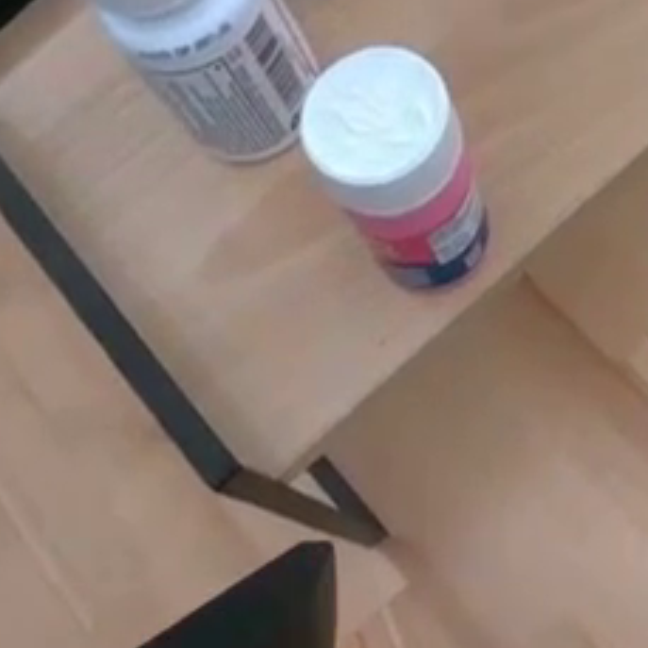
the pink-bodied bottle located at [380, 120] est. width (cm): 3.5
